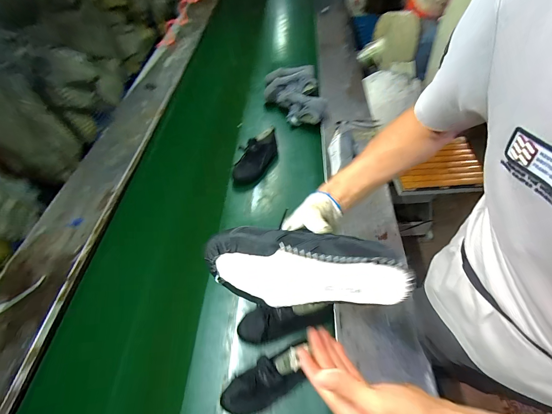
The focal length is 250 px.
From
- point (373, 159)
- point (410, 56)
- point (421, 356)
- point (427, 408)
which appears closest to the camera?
point (427, 408)

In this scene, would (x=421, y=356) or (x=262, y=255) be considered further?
(x=421, y=356)

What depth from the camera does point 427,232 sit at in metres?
1.43

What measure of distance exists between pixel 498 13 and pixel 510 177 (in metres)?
0.14

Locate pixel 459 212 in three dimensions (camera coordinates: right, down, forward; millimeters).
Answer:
(1074, 30, 1460)

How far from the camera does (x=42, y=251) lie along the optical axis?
31.49 inches

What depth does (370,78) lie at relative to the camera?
125.3cm

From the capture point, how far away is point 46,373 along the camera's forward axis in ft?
1.65

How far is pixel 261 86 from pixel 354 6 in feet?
4.32

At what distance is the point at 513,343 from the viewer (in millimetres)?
349

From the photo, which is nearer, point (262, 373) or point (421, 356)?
point (262, 373)

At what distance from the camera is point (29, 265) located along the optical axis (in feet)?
2.52

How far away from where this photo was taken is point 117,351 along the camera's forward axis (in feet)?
1.92

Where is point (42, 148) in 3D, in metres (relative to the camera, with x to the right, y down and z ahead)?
(-1.379, -0.344, 1.468)

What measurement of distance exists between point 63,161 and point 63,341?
1.50 meters

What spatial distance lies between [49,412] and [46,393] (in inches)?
1.38

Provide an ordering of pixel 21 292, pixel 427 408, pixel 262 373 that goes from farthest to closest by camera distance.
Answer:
1. pixel 21 292
2. pixel 262 373
3. pixel 427 408

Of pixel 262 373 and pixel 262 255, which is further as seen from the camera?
pixel 262 373

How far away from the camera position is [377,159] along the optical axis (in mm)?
446

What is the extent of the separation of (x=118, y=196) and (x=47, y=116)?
829mm

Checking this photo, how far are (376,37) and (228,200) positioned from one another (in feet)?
3.90

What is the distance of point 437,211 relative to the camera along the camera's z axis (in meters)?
1.47

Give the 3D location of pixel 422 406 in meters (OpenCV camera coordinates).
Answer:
(0.146, 0.199, 0.248)
